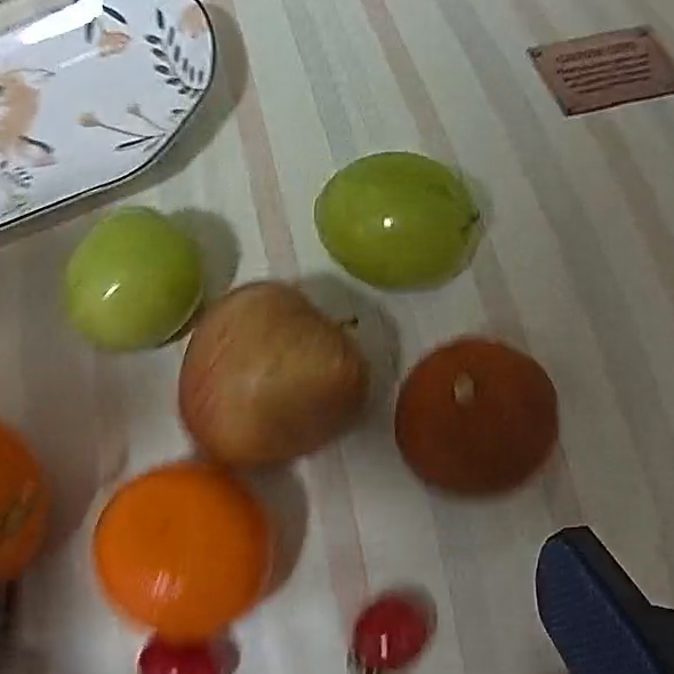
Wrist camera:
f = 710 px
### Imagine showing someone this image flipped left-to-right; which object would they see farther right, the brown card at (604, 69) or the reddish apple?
the reddish apple

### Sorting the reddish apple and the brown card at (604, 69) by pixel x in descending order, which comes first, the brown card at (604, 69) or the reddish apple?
the brown card

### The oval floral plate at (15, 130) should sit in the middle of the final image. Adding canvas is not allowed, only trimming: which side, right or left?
right

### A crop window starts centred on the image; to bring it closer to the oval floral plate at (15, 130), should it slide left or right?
left

